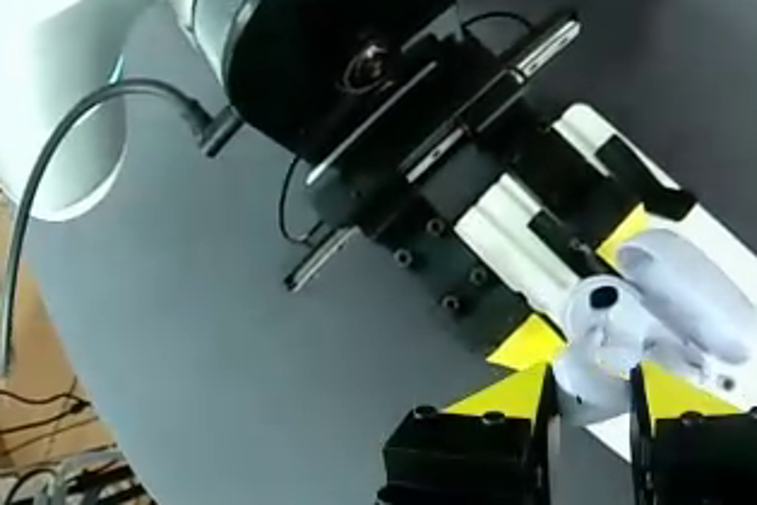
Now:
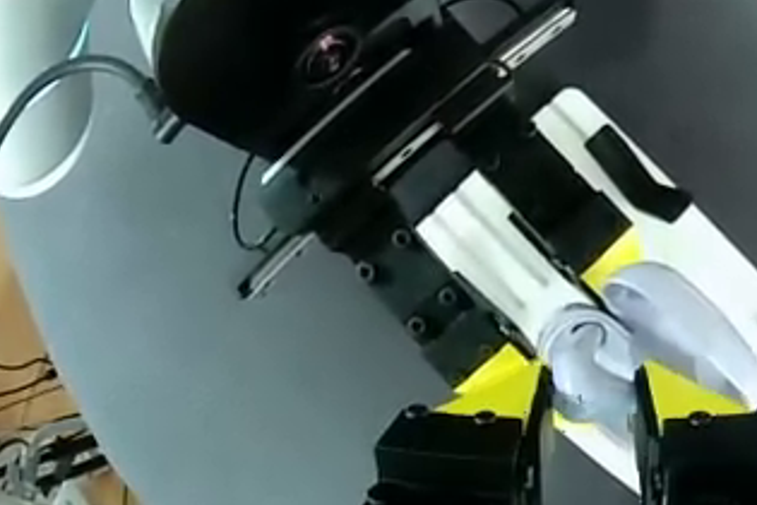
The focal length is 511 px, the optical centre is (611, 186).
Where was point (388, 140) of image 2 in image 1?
[419, 142]
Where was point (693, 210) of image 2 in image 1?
[698, 210]
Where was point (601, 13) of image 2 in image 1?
[604, 27]
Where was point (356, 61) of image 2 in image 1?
[389, 74]
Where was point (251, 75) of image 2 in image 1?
[309, 81]
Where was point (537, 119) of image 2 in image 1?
[549, 133]
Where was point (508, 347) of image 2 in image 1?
[534, 315]
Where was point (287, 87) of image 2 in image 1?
[336, 94]
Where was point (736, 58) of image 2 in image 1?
[733, 67]
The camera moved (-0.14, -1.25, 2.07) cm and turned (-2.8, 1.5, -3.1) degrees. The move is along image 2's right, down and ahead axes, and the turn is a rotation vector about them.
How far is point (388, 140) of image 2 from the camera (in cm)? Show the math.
Match in image 1: (419, 142)
Lens distortion: too large to triangulate
Estimated depth ≈ 12.7 cm
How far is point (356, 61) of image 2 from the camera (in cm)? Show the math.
Match in image 1: (389, 74)
Lens distortion: too large to triangulate
Estimated depth ≈ 11.6 cm
